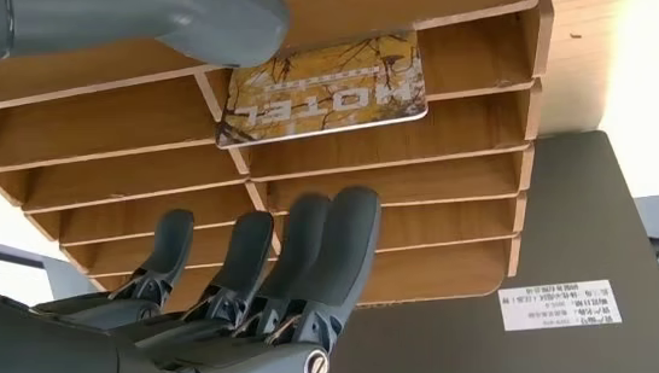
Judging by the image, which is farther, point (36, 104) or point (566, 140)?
point (566, 140)

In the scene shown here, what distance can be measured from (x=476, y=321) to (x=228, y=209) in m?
0.183

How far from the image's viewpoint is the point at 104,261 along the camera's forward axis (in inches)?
9.20

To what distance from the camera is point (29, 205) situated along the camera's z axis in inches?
7.90

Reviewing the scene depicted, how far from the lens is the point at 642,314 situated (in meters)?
0.296

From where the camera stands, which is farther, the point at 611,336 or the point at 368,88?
the point at 611,336

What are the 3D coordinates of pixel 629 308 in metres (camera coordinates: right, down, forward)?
(0.166, 0.069, 0.300)

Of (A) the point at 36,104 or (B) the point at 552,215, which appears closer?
(A) the point at 36,104

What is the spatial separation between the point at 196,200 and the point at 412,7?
116mm

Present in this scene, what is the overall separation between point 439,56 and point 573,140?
0.824ft

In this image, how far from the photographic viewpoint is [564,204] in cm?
35.1

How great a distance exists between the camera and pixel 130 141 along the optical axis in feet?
0.589

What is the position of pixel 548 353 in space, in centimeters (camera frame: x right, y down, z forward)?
(12.2, 9.4, 29.6)

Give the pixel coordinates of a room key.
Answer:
(326, 91)

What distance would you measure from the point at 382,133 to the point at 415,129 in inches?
0.45

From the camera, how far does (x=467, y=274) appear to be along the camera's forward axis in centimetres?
23.1

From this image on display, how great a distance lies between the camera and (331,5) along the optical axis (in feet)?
0.487

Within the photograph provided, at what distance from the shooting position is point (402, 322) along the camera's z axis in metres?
0.330
